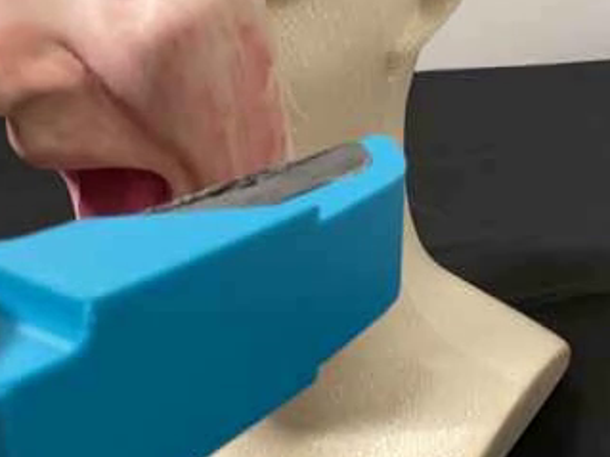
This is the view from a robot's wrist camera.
Give me the direct distance from the surface at (x=180, y=79) to the surface at (x=241, y=117).
(a) 0.9 inches
(b) 4.1 inches
(c) 1.5 inches
(d) 2.5 inches
Answer:
(a)
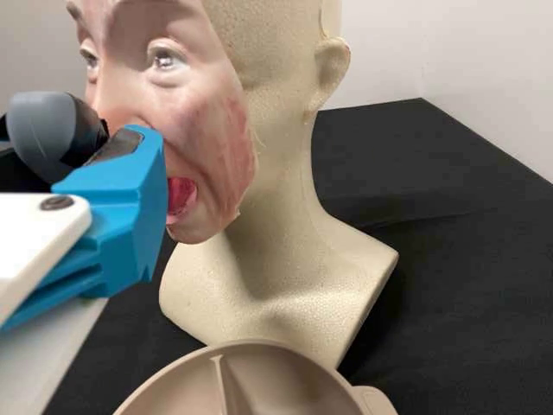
Give me the direct distance from the surface at (x=273, y=250) to the surface at (x=413, y=222).
(a) 18.8 inches
(b) 9.4 inches
(c) 4.7 inches
Answer:
(b)
